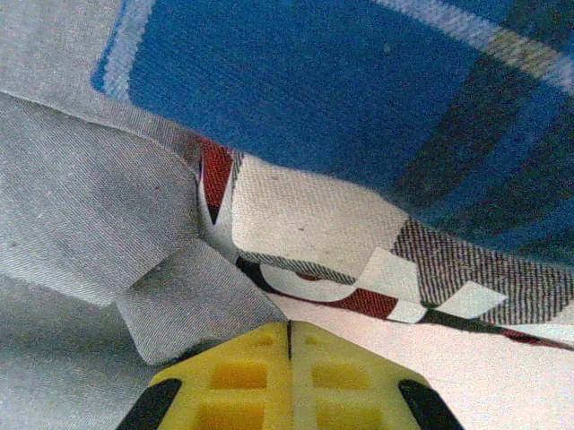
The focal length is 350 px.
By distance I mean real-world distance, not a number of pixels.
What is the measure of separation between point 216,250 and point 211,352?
3.4cm

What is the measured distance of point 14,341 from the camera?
0.405 ft

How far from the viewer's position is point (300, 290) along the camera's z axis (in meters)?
0.11

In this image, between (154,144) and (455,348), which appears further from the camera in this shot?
(455,348)

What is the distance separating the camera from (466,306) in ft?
0.27

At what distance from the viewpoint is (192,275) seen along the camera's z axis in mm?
98

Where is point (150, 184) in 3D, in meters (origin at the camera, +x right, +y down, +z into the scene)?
(-0.036, -0.008, 0.092)

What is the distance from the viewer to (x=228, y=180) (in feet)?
0.31

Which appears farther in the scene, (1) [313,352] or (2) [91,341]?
(2) [91,341]

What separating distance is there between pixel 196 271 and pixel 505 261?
7.5 cm

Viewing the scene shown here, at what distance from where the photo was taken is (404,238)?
0.08 meters

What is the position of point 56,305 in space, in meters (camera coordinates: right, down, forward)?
(-0.080, 0.032, 0.123)

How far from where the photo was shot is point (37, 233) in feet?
0.28

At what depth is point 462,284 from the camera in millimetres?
79

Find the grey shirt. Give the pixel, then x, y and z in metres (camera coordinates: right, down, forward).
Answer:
(179, 300), at (-0.029, 0.023, 0.096)

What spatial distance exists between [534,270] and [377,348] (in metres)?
0.10

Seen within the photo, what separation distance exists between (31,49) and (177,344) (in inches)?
3.28

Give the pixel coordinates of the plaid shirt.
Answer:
(359, 81)

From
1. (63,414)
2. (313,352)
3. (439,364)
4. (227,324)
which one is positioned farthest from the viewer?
(439,364)
